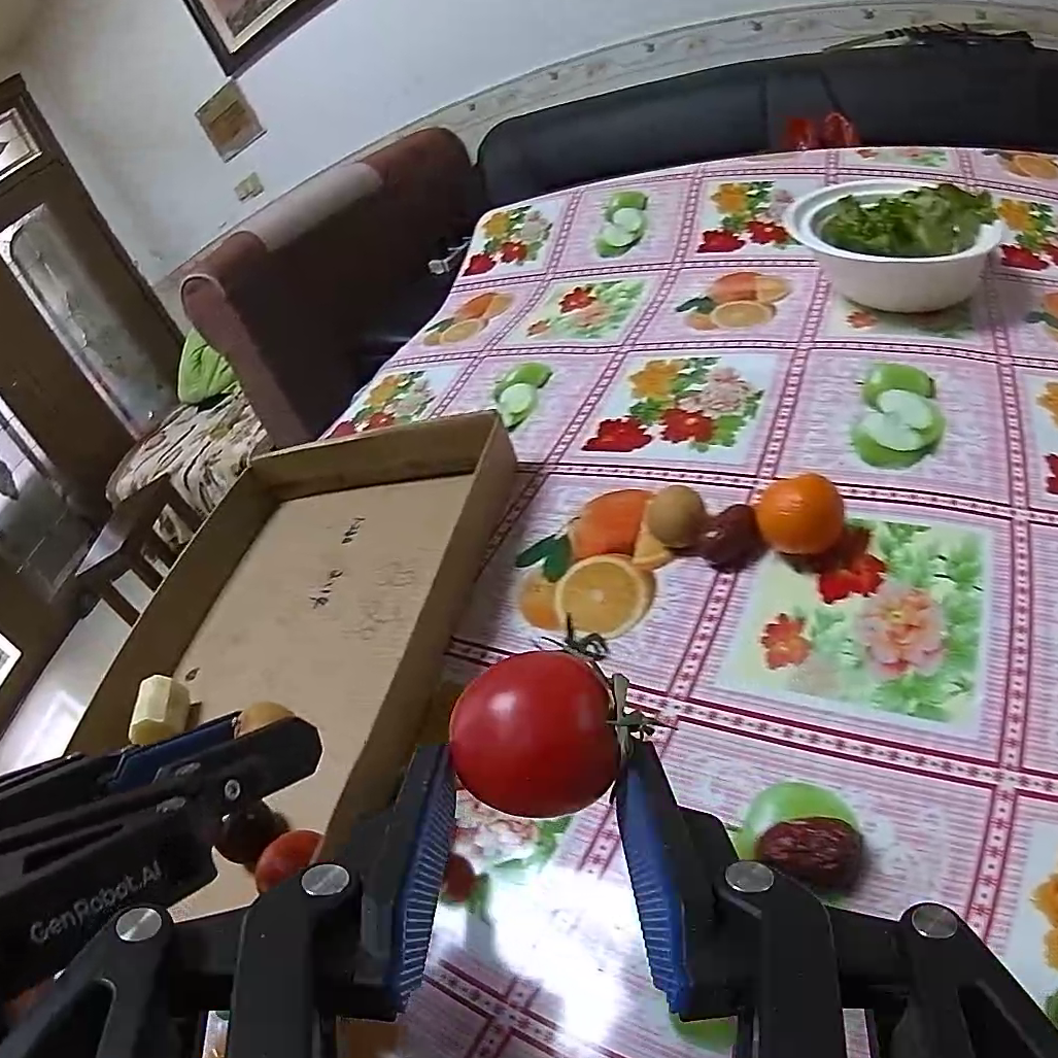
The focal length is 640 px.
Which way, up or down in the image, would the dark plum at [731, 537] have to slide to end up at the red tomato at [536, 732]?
Down.

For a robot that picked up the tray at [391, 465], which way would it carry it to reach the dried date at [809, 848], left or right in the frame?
Right.

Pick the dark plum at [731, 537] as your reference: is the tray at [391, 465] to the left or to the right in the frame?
Left.

